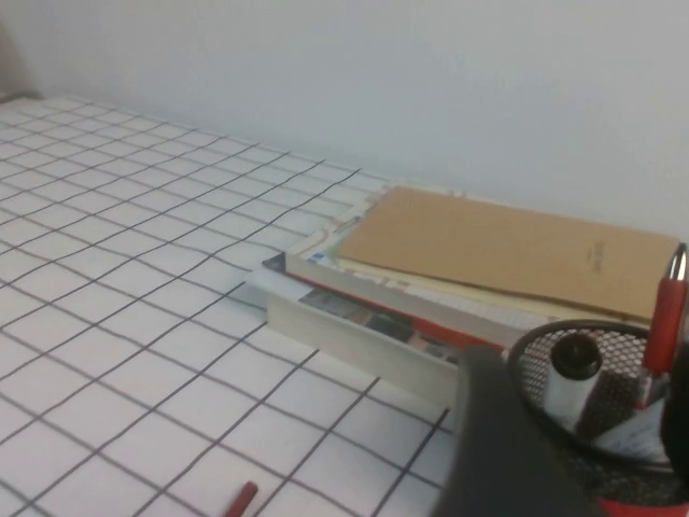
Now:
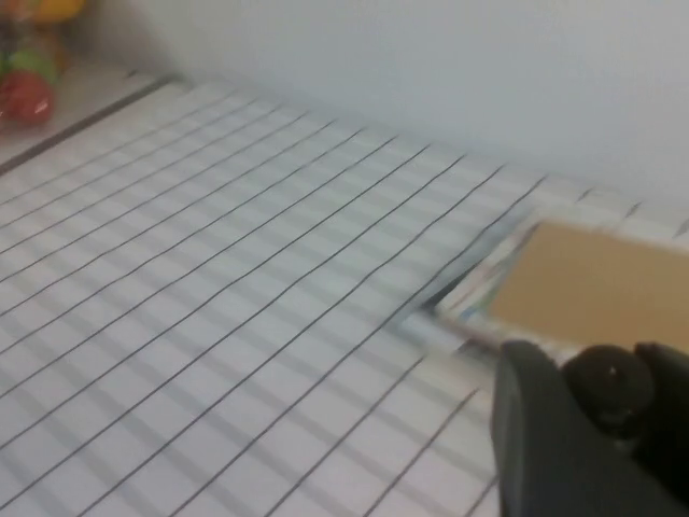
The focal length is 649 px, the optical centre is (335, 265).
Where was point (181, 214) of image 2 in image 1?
[9, 200]
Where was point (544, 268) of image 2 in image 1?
[397, 223]
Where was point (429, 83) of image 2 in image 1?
[289, 78]
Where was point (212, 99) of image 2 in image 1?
[65, 109]
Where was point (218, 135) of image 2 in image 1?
[65, 137]
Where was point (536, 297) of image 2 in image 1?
[388, 244]
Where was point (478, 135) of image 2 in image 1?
[338, 130]
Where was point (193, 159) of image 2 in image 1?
[33, 155]
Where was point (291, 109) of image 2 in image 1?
[149, 116]
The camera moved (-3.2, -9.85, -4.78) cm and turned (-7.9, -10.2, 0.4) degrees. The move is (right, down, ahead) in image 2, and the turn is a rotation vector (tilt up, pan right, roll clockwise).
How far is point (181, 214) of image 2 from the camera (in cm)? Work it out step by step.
Same point in image 1: (9, 200)
Lens distortion: small
Corrected for the turn = (9, 200) rotated by (7.9, 10.2, -0.4) degrees = (137, 117)
Disparity in y = 117 − 214 = -97 px
Pixels from centre = 117 − 265 = -148 px
Depth = (focal length × move down − pixels from centre × move ahead) / disparity = (649 × (-9.85) − (-148) × (-4.78)) / (-97) = (-6392.65 − 707.44) / (-97) = -7100.09 / (-97) = 73.2 cm
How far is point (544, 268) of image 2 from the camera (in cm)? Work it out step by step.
Same point in image 1: (397, 223)
Lens distortion: small
Corrected for the turn = (397, 223) rotated by (7.9, 10.2, -0.4) degrees = (519, 128)
Disparity in y = 128 − 268 = -140 px
Pixels from centre = 128 − 265 = -137 px
Depth = (focal length × move down − pixels from centre × move ahead) / disparity = (649 × (-9.85) − (-137) × (-4.78)) / (-140) = (-6392.65 − 654.86) / (-140) = -7047.51 / (-140) = 50.3 cm
